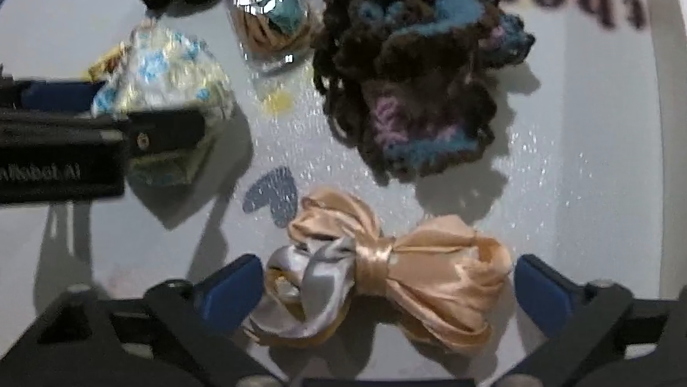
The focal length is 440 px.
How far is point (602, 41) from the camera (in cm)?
20.9
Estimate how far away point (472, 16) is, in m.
0.161
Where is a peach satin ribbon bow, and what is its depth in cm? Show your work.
Location: (444, 274)
Edges: (269, 260), (491, 308)
Apparent span = √((491 − 269)² + (308 − 260)²) = 227 px
Physical span ≈ 7.6 cm
Distance = focal length × physical span / apparent span = 440 × 7.6 / 227 = 14.7 cm
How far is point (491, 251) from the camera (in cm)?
14.4
